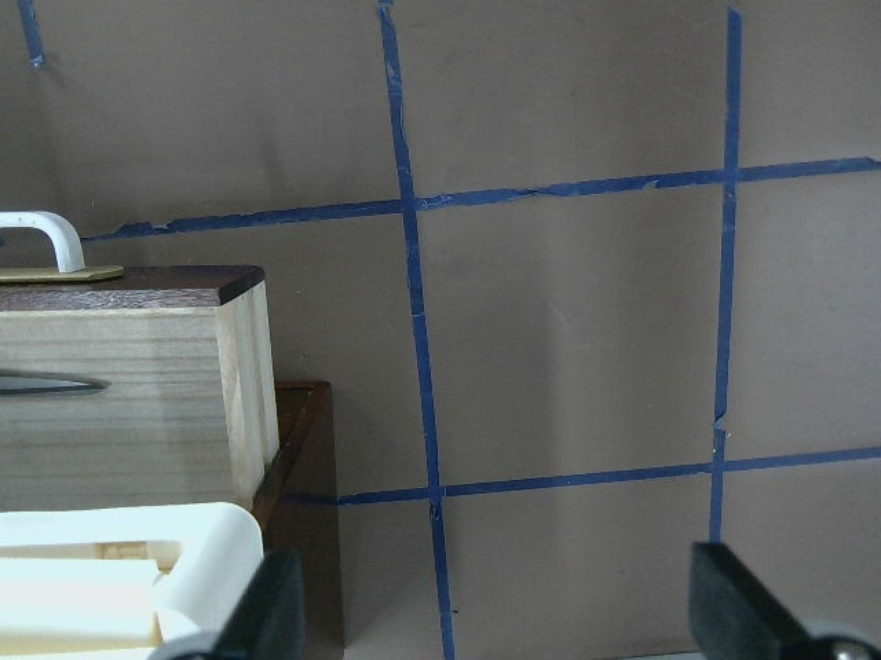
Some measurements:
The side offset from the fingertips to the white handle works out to 20.4 cm to the left.
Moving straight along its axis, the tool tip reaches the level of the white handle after 16.6 cm.
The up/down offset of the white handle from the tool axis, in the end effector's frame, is 9.4 cm up.
